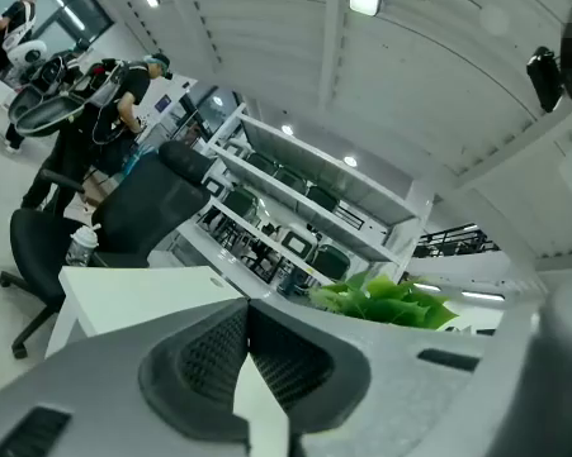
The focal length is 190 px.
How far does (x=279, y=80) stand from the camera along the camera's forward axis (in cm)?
218.0

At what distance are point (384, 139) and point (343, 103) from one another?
2.208 ft

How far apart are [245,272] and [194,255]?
713 millimetres

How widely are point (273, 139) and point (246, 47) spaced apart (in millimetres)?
1511

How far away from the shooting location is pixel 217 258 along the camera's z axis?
1530mm

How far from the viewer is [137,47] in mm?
1909

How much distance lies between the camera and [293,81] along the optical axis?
6.895 feet

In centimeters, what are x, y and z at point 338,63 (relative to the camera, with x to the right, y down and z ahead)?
(62.1, -165.6, 157.2)

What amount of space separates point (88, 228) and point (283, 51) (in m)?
2.52

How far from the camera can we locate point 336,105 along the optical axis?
2145 millimetres

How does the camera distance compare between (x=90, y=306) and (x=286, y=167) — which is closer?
(x=90, y=306)

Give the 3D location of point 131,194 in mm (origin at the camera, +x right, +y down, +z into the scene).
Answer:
(-764, -159, 745)

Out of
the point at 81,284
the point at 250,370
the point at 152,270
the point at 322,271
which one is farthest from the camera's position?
the point at 322,271

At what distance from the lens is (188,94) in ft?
12.82

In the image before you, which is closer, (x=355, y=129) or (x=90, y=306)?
(x=90, y=306)

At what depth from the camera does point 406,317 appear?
8.54 inches

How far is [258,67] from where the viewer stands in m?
2.09

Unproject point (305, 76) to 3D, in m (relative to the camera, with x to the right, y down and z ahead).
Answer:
(0.313, -1.830, 1.941)

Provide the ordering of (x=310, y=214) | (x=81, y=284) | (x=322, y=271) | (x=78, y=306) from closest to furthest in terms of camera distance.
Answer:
(x=78, y=306) → (x=81, y=284) → (x=322, y=271) → (x=310, y=214)

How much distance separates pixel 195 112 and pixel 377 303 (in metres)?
6.06

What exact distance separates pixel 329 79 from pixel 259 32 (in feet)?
3.33

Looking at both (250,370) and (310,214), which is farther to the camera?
(310,214)

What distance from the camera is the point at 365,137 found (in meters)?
2.17
